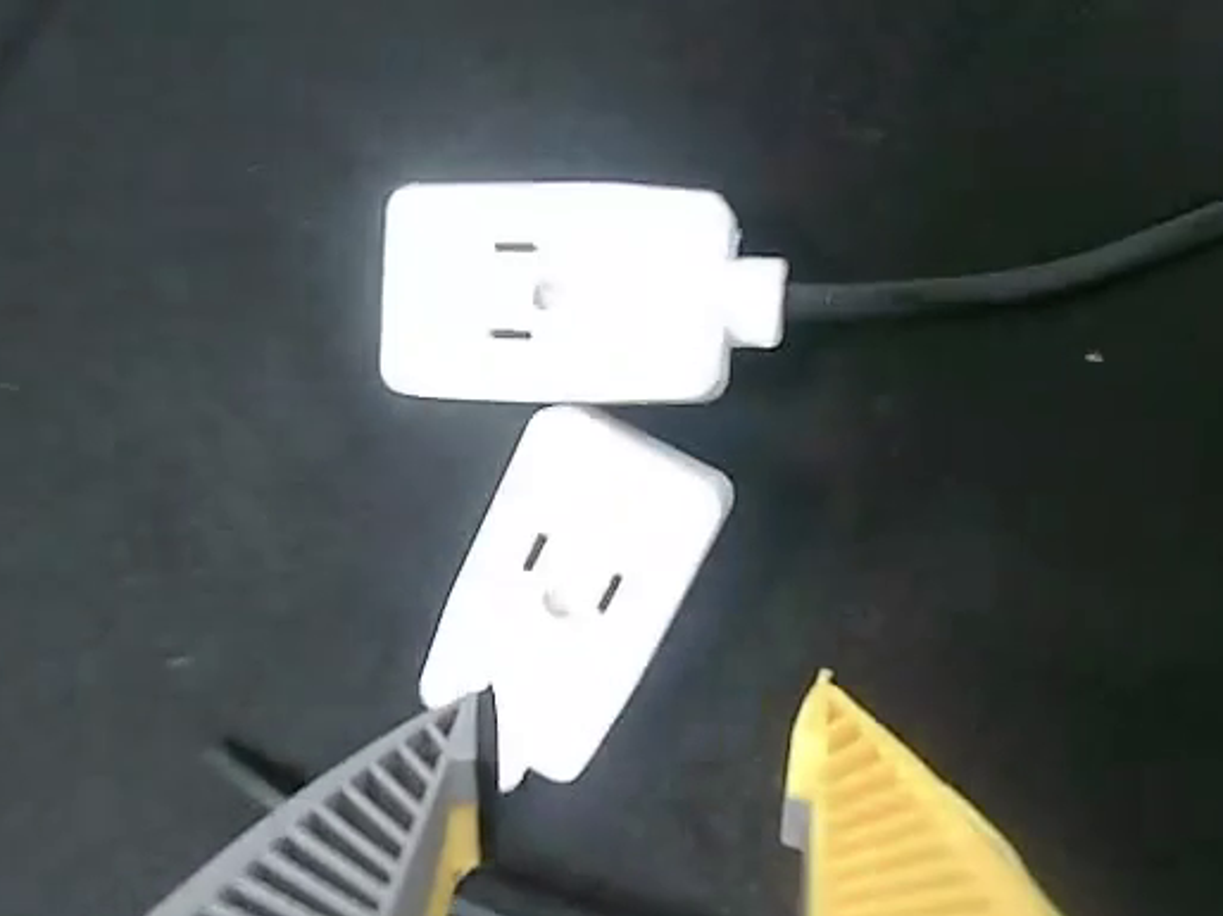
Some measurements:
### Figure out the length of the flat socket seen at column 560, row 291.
0.059 meters.

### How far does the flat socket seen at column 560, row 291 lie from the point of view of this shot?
0.154 meters.

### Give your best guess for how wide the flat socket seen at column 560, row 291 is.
0.031 meters.

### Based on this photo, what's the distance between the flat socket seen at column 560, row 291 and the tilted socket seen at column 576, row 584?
0.042 meters.

